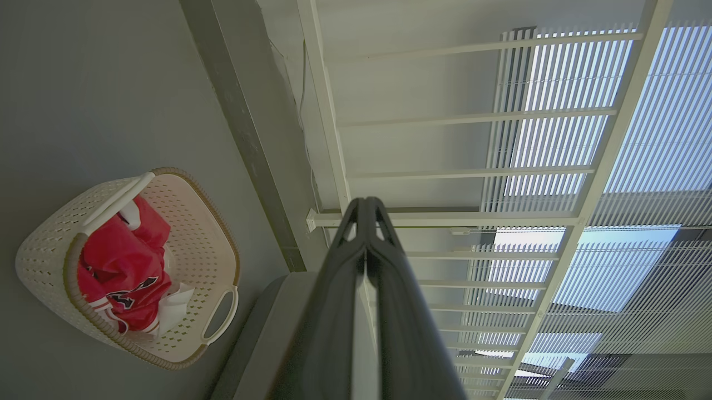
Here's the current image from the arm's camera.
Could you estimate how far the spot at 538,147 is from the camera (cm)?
89.2 centimetres.
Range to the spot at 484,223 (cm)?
100.9 centimetres.
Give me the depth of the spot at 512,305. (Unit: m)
1.282 metres.
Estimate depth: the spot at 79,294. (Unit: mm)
268 millimetres.
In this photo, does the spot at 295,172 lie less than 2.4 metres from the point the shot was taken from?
Yes.
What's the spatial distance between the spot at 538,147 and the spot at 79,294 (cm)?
112.7 centimetres.
